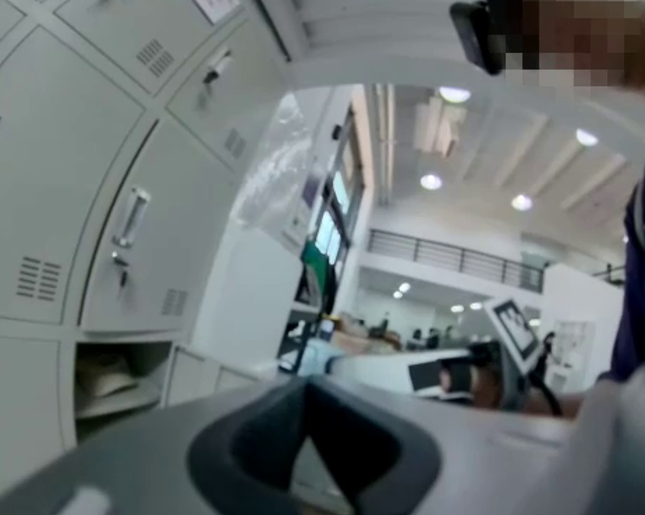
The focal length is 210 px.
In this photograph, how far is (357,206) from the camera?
18.241 feet

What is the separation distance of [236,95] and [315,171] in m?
1.645

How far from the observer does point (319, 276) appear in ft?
7.084

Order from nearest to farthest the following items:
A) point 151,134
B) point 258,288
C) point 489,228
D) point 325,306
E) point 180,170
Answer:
point 151,134, point 180,170, point 258,288, point 325,306, point 489,228

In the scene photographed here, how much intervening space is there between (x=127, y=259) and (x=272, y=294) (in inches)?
20.70

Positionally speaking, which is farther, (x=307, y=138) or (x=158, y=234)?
(x=307, y=138)

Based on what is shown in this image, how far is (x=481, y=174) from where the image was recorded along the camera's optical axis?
16.098 ft

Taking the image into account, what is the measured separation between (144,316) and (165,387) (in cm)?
23.3

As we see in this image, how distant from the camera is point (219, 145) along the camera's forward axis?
0.465 meters

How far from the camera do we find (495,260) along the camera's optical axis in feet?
16.902

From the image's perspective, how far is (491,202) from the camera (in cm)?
528.7

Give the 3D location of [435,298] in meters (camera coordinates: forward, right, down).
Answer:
(5.388, 3.119, 1.087)

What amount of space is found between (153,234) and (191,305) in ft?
0.716

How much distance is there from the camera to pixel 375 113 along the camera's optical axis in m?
3.796

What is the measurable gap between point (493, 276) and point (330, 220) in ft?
16.326

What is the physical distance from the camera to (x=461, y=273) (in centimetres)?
534.0

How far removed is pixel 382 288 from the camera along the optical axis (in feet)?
18.869

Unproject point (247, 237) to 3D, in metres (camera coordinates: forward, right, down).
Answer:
(0.564, -0.210, -0.059)

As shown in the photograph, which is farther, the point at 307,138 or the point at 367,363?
the point at 307,138

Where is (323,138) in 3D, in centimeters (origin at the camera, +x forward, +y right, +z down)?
(207.1, 3.0, -125.6)

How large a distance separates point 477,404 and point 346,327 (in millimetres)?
4631

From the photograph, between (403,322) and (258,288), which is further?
(403,322)

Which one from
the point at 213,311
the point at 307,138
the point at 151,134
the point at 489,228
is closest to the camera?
the point at 151,134
